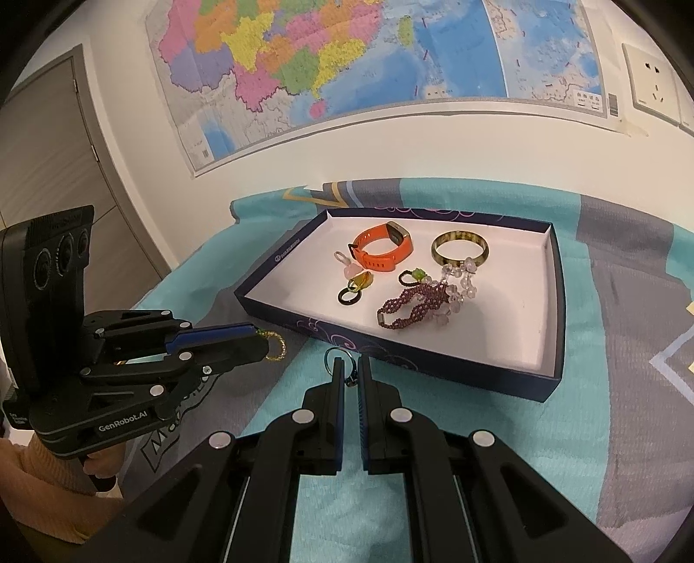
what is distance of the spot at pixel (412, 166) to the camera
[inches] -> 13.3in
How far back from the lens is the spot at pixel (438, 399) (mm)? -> 160mm
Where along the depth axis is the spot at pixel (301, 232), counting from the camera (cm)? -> 33.7cm
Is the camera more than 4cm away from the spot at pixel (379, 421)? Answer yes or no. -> yes
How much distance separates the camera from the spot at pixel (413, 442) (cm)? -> 6.5cm
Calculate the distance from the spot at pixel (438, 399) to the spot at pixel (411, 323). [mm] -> 69mm
